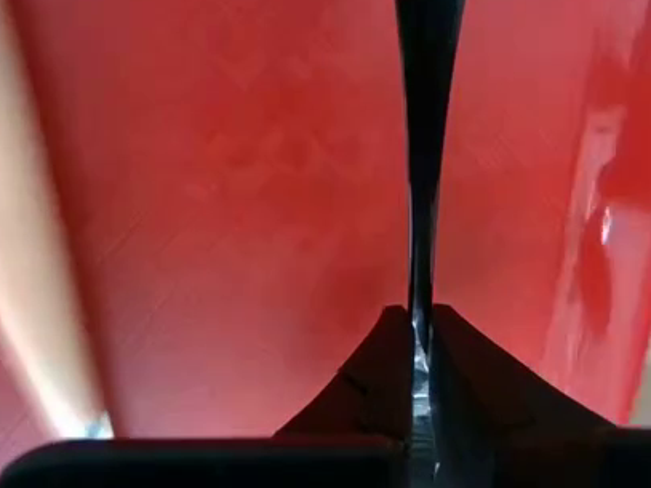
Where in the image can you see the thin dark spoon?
(424, 125)

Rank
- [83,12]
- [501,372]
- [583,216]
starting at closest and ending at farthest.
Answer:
1. [501,372]
2. [83,12]
3. [583,216]

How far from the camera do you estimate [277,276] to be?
0.433 ft

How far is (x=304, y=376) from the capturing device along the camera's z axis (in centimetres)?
14.6

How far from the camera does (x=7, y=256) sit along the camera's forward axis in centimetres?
10.9

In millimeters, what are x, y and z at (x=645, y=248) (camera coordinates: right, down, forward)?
(98, 1, 150)

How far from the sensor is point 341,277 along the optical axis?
0.451 feet

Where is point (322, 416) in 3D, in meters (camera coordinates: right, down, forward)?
(0.000, 0.021, 0.062)

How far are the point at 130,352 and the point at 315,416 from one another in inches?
3.17

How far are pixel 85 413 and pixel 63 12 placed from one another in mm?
88

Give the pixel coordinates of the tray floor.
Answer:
(247, 159)

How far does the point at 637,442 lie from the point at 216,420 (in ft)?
0.41

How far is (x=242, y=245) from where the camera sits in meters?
0.13

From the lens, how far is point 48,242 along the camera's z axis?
11.2 cm

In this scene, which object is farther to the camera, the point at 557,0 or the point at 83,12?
the point at 557,0

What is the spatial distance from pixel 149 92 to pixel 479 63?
0.08m

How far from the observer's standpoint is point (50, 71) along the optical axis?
0.10 metres

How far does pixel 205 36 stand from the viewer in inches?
4.31

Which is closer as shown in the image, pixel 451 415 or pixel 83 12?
pixel 451 415
